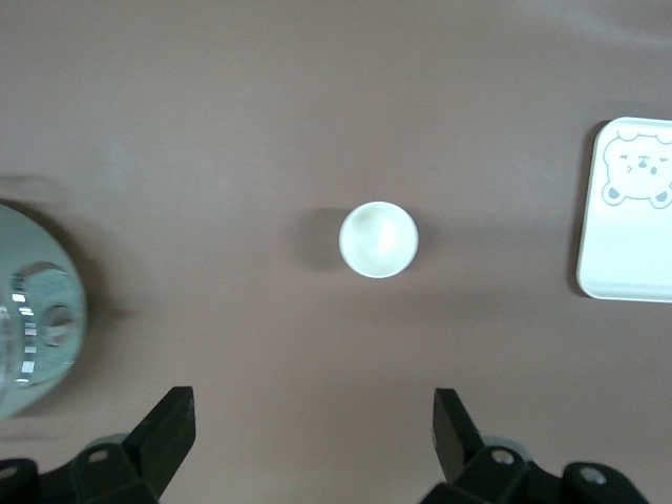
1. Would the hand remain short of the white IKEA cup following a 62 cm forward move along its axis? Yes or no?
No
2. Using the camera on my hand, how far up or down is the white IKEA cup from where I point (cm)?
6.5 up
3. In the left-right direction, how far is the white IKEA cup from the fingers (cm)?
5.2 to the right
